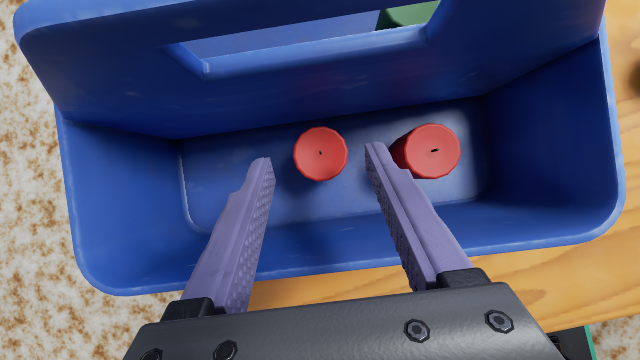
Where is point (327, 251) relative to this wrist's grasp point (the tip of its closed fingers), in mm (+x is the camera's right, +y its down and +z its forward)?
(6, 62, 37)

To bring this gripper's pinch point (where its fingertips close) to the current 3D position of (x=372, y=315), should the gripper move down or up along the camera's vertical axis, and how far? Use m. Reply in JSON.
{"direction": "down", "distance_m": 0.038}

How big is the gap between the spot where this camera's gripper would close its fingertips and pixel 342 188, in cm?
13.2

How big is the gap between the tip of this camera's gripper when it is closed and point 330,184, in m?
0.130

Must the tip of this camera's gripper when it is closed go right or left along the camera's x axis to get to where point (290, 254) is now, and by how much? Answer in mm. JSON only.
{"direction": "left", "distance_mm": 21}

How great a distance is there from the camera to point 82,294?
1104 millimetres

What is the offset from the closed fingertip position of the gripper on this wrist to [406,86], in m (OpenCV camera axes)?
(0.068, -0.063, 0.052)

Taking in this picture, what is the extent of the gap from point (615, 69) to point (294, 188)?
0.345 m

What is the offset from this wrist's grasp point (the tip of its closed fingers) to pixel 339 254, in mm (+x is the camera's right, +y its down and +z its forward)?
(14, 62, 29)

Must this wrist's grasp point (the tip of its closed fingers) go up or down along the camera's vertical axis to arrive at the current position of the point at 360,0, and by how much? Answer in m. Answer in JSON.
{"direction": "up", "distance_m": 0.055}

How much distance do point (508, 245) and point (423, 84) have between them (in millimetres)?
129

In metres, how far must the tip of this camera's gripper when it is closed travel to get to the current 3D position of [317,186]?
0.131

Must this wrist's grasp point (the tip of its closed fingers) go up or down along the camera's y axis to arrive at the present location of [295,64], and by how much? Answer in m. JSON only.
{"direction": "up", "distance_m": 0.053}

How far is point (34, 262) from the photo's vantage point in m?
1.113

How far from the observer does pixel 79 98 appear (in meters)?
0.158

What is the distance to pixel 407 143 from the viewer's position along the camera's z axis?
21.8cm

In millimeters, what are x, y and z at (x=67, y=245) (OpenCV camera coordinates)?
(-986, 256, 1106)

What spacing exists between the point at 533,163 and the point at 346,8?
216mm

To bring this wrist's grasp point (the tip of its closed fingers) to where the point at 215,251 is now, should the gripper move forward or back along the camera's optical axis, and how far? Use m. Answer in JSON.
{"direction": "back", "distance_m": 0.071}

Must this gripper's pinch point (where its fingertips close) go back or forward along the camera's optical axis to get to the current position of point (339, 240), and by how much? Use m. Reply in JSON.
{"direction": "forward", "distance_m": 0.058}
